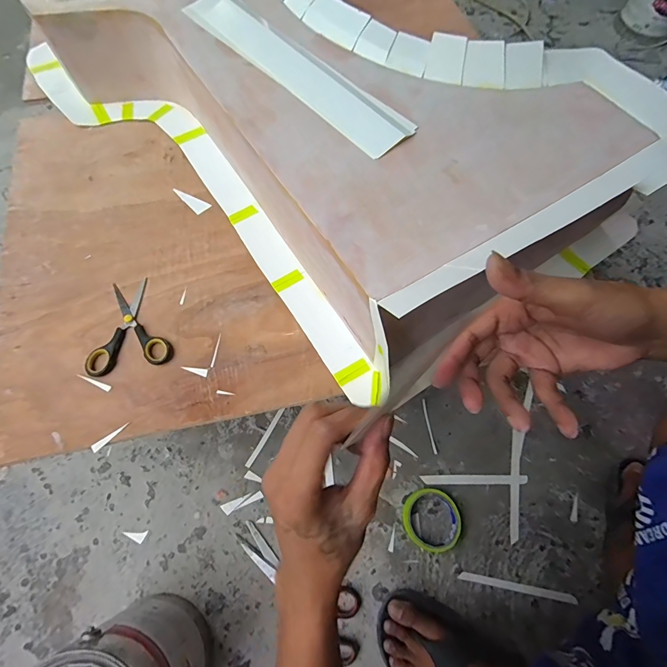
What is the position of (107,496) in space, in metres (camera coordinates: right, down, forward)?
(-0.375, 0.271, 0.608)

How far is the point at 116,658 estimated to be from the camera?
0.372 m

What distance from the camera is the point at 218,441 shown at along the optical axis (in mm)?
643

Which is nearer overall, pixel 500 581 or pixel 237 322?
pixel 237 322

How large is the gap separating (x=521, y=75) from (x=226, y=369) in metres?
0.501

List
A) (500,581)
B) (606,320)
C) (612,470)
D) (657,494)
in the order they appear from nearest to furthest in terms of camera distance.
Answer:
(606,320) → (657,494) → (500,581) → (612,470)

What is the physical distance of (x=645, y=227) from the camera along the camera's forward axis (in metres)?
0.834

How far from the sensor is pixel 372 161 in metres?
0.390

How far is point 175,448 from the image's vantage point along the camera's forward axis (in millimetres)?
638

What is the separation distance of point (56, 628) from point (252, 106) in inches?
30.34

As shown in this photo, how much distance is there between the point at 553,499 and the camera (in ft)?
2.041

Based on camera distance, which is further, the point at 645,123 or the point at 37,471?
the point at 37,471

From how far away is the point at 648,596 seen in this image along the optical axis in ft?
1.256

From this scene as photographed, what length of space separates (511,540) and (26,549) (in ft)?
2.534

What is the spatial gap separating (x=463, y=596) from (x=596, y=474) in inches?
12.21

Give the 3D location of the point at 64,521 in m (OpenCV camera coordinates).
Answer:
(-0.436, 0.304, 0.593)

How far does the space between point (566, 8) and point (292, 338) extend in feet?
4.820

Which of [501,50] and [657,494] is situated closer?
[657,494]

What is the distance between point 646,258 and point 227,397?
92.3 cm

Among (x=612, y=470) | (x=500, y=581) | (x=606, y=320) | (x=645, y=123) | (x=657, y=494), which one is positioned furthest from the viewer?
(x=612, y=470)

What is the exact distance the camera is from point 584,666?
348 mm

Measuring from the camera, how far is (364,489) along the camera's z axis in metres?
0.245

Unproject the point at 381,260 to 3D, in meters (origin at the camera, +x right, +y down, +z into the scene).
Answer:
(0.046, -0.069, 0.347)
